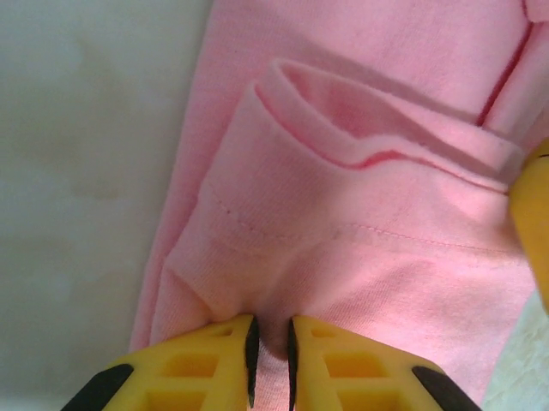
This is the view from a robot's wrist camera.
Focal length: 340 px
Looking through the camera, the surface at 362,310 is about 98 millimetres away.
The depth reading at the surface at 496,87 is 96 millimetres.
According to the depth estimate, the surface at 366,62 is 79 millimetres from the camera.
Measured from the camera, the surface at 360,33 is 77 millimetres away.
